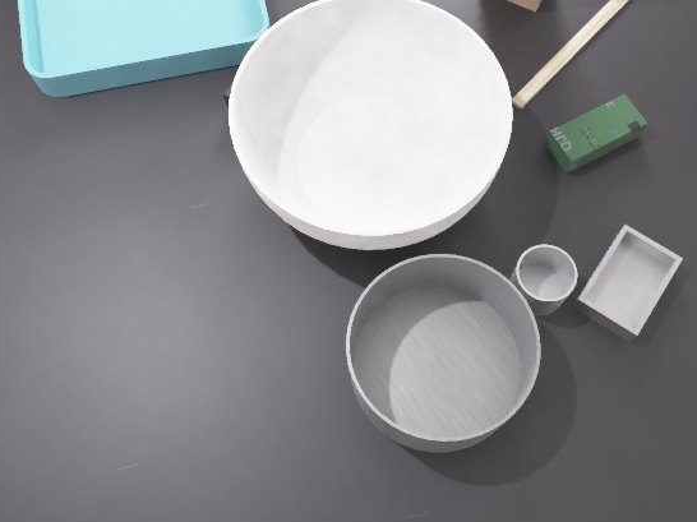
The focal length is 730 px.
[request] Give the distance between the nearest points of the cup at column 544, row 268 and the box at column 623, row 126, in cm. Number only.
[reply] 9.3
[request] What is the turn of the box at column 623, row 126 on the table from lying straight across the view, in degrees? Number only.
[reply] 28
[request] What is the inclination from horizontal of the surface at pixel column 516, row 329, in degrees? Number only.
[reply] 87
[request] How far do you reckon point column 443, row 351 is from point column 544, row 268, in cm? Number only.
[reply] 11.5
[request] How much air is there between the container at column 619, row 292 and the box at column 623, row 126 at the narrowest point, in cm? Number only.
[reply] 7.1
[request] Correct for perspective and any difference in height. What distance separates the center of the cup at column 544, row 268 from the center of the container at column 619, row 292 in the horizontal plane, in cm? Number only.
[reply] 7.5
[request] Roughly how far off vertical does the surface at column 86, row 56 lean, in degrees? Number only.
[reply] 90
